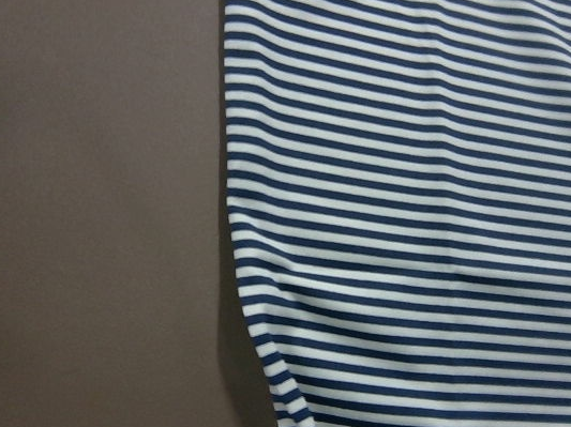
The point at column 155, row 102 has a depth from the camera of 173 millimeters.
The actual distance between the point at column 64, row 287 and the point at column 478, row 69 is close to 179 millimeters.
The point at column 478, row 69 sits 208 millimeters from the camera.
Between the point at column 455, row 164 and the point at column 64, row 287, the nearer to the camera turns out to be the point at column 64, row 287.
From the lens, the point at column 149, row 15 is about 177 millimeters away.
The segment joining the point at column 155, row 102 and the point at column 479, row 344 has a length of 148 millimeters.
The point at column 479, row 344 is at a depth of 187 millimeters.
